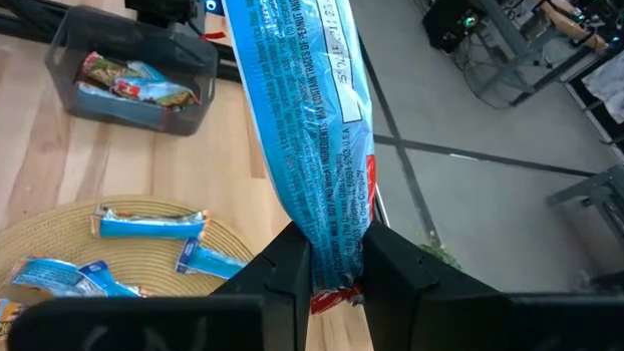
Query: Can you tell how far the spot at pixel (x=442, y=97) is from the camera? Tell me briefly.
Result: About 9.1 ft from the camera.
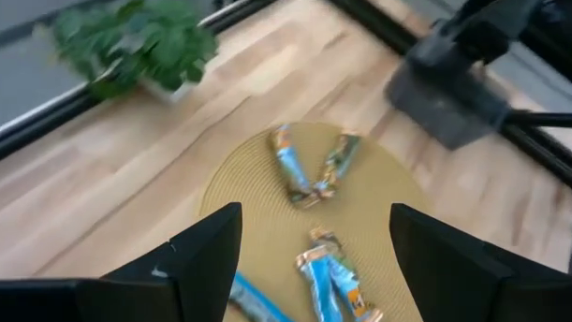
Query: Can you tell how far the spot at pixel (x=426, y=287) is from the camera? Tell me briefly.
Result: About 0.3 ft from the camera.
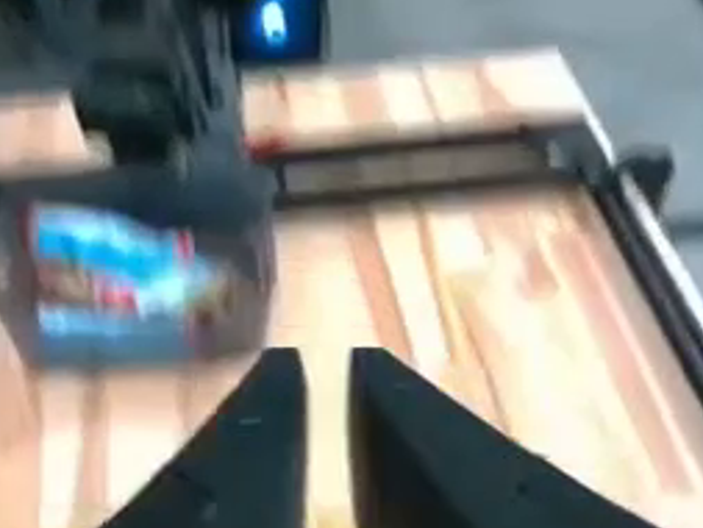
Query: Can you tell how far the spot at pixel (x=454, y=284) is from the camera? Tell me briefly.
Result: About 2.3 ft from the camera.
